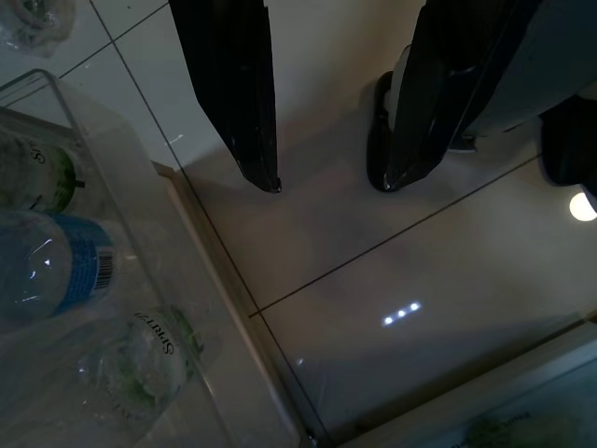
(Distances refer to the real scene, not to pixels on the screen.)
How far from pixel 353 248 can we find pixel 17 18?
2.302 ft

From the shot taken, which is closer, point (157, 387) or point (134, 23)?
point (157, 387)

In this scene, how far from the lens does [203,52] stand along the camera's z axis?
68 millimetres

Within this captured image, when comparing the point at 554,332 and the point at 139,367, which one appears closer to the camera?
the point at 139,367

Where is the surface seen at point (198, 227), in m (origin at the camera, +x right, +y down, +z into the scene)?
(-0.169, -0.008, 0.633)

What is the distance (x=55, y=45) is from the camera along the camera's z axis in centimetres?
66.6

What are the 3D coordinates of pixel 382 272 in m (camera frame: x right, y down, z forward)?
(0.149, 0.069, 0.633)

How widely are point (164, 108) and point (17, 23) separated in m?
0.284

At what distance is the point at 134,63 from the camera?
659 mm

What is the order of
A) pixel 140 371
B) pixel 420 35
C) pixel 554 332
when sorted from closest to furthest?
pixel 420 35 < pixel 140 371 < pixel 554 332

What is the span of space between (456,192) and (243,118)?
61.1cm

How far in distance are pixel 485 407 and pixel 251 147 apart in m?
0.587

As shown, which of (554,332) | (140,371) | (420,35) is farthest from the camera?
(554,332)

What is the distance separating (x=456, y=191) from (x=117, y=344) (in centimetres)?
56.9

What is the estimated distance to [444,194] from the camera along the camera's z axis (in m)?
0.619

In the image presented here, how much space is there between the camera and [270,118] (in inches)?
3.45

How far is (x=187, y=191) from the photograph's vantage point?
656 mm

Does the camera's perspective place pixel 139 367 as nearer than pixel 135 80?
Yes

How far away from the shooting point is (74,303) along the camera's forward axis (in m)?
0.190

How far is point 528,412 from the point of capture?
49.3 cm

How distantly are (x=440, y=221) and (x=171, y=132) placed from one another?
0.498 meters

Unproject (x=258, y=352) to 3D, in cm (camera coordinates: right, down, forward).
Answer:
(-6.3, 20.2, 61.6)

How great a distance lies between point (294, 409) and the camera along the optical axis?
65.3cm
